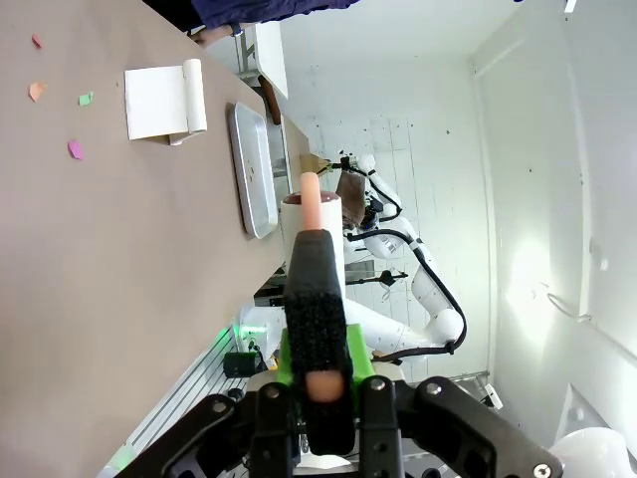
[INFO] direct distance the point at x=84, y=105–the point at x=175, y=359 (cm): 37.3
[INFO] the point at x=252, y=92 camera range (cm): 105.3
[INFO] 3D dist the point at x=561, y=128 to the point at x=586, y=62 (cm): 58.9
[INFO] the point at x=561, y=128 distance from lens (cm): 205.2
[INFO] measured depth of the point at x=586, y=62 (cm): 154.0
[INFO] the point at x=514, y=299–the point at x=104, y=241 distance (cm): 381.8
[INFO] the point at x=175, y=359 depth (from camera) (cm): 49.2
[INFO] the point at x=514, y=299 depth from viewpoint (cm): 341.8
